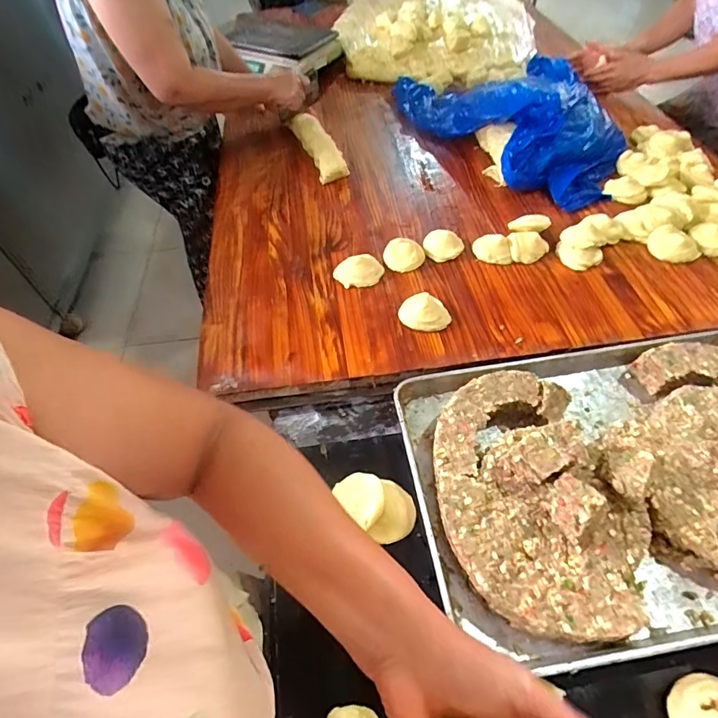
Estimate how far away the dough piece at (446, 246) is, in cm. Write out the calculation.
Edges: (422, 246), (464, 246)
True span ≈ 8.6 cm
Span in pixels = 464 - 422 = 42 px
Focal length ≈ 440 px
Depth = focal length × true span / span in pixels = 440 × 8.6 / 42 = 90.1 cm
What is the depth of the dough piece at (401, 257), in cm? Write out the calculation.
Edges: (382, 255), (425, 255)
True span ≈ 8.7 cm
Span in pixels = 425 - 382 = 43 px
Depth = focal length × true span / span in pixels = 440 × 8.7 / 43 = 89.0 cm
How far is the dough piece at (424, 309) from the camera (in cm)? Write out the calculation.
Edges: (397, 315), (450, 315)
True span ≈ 9.5 cm
Span in pixels = 450 - 397 = 53 px
Depth = focal length × true span / span in pixels = 440 × 9.5 / 53 = 78.9 cm
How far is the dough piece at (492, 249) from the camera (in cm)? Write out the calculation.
Edges: (471, 250), (510, 250)
True span ≈ 7.8 cm
Span in pixels = 510 - 471 = 39 px
Depth = focal length × true span / span in pixels = 440 × 7.8 / 39 = 88.0 cm
